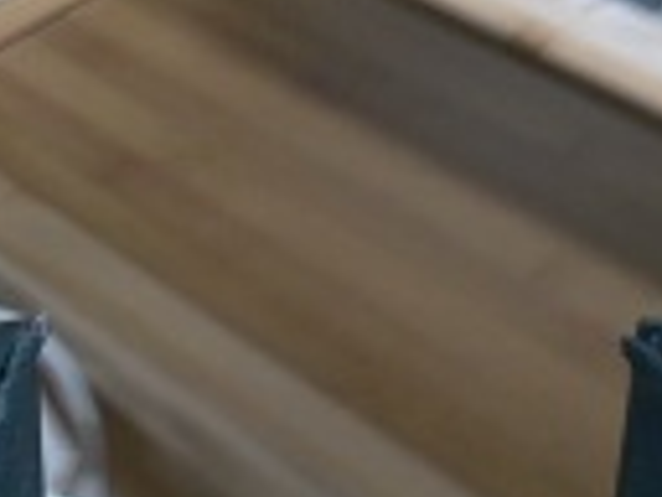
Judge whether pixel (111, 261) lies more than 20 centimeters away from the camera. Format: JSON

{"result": true}

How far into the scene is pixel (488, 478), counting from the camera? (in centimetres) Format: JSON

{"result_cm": 30.5}

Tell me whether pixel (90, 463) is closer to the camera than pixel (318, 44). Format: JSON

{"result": true}

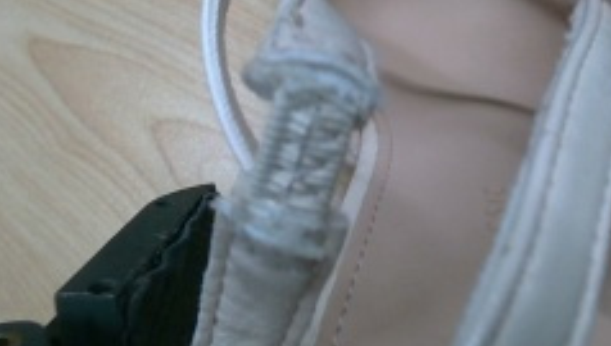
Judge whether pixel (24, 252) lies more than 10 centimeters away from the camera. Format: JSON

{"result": true}

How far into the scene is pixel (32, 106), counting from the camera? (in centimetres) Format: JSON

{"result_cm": 17.1}

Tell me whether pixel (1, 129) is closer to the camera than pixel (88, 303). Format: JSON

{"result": false}

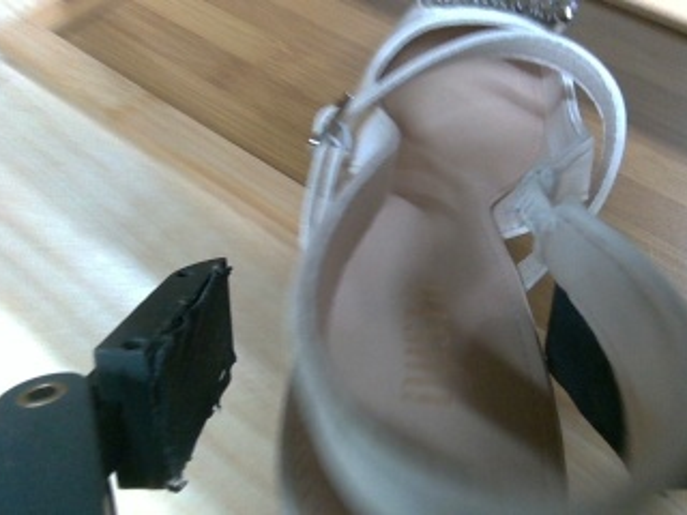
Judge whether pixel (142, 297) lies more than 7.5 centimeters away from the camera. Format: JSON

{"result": true}

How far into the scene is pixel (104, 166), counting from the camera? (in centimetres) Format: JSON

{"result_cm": 18.8}

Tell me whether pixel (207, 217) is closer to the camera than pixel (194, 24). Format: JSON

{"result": true}

